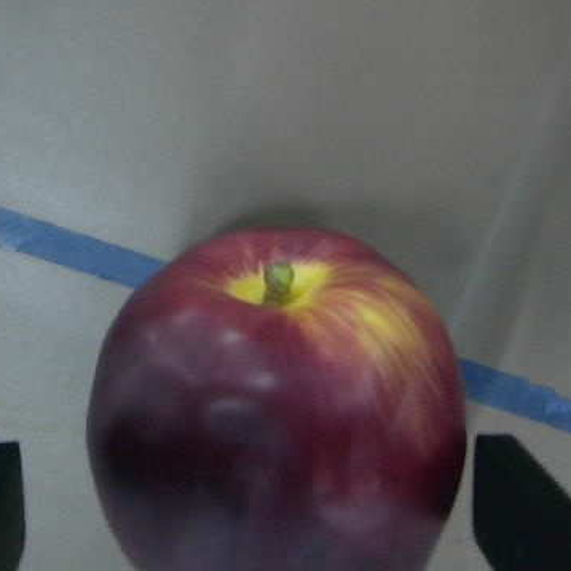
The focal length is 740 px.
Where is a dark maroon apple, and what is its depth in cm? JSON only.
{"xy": [278, 413], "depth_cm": 13.3}
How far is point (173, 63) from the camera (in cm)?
18.3
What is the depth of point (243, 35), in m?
0.180
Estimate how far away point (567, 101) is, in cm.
17.5
